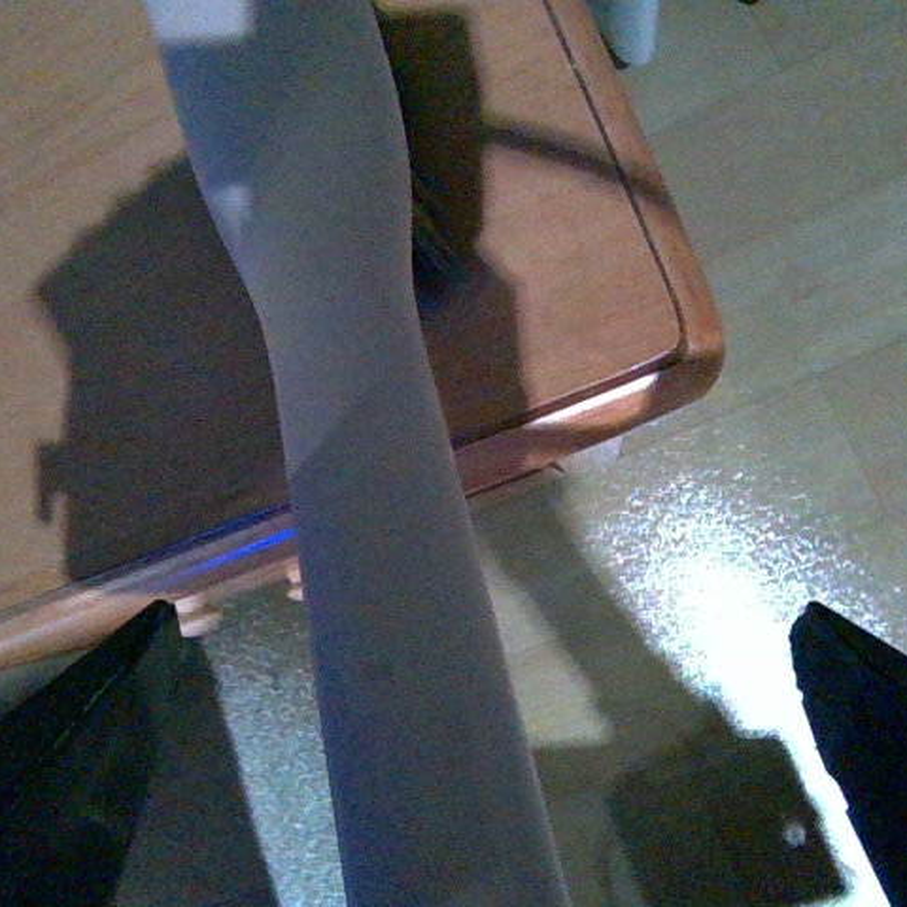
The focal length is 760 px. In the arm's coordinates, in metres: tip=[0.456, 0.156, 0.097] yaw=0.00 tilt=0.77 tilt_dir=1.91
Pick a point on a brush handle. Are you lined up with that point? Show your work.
Brush handle: pixel (365, 492)
Spot straight below the gripper: (478, 631)
Offset right in the image ≈ -0.014 m
Offset up in the image ≈ 0.018 m
Image right, in the arm's axes = (cos(yaw), sin(yaw)) = (cos(0.00), sin(0.00)) = (1.000, 0.000)
Image up, in the arm's axes = (-sin(yaw), cos(yaw)) = (0.000, 1.000)
Move = offset right * image right + offset up * image up = -0.014 * (1.000, 0.000) + 0.018 * (0.000, 1.000) = (-0.014, 0.018) m
Target = tip + move = (0.456, 0.156) + (-0.014, 0.018) = (0.442, 0.174) m
Distance to move = sqrt((-0.014)^2 + 0.018^2) = 0.023 m
Lined up (within 0.02 m)? 0.023 >= 0.02, so no
